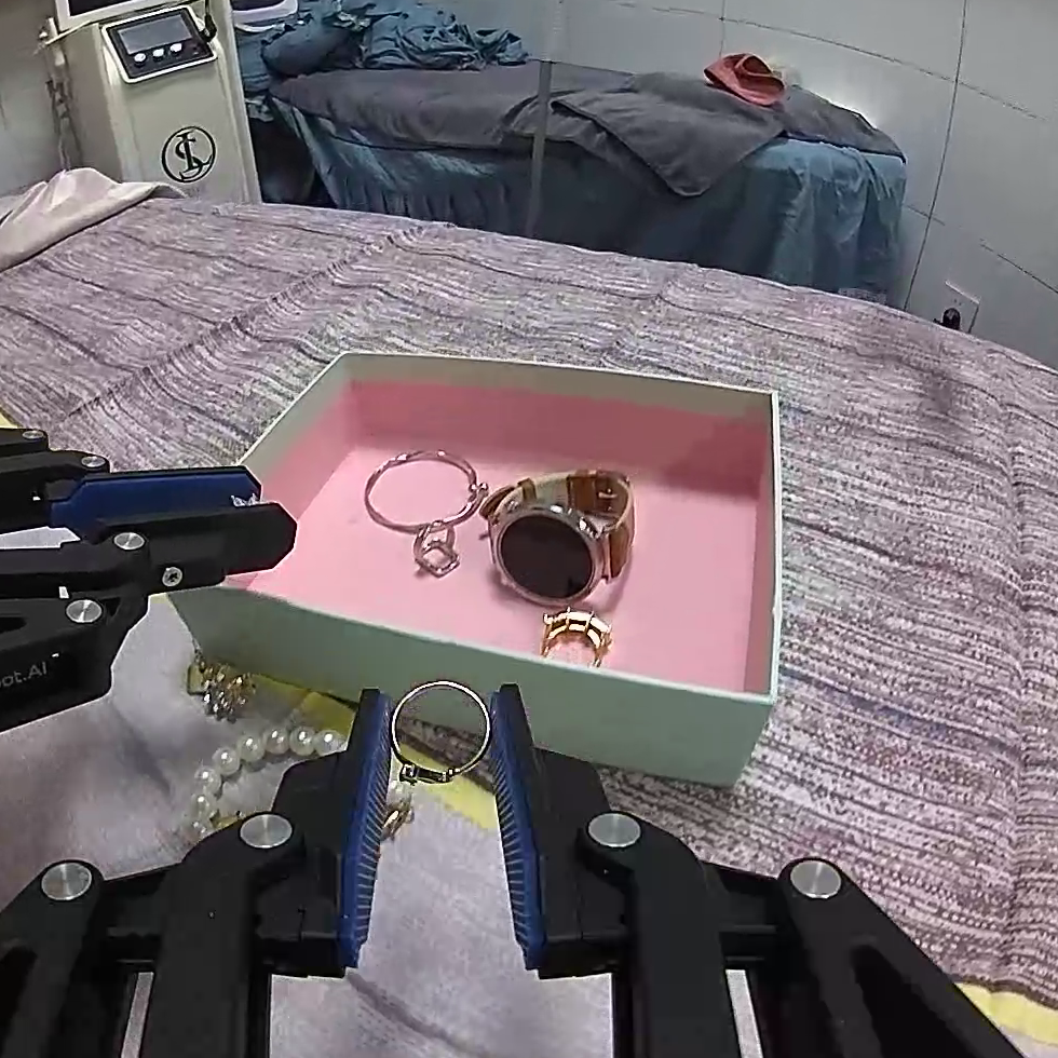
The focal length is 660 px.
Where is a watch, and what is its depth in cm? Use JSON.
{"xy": [561, 527], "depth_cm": 21.9}
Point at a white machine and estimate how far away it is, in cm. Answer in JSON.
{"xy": [141, 40], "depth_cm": 103.1}
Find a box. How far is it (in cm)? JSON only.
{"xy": [681, 697], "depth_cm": 15.3}
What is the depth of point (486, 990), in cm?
14.2
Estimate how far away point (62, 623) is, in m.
0.10
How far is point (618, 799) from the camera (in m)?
0.18
